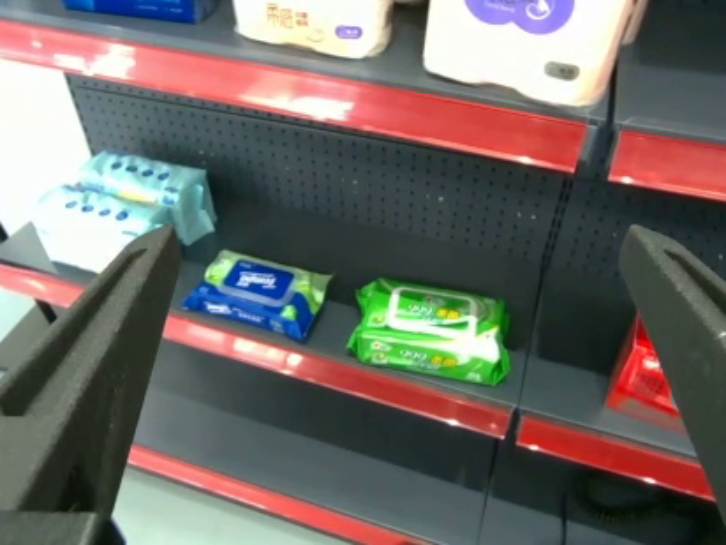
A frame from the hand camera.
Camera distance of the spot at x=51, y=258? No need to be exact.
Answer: Roughly 80 cm from the viewpoint.
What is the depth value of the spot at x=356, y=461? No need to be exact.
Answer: Close to 98 cm.
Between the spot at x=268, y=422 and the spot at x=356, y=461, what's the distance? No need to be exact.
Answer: approx 17 cm
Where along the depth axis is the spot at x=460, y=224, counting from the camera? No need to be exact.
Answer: I'd say 85 cm.
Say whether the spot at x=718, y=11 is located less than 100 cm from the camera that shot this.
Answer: yes
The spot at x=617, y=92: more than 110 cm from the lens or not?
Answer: no
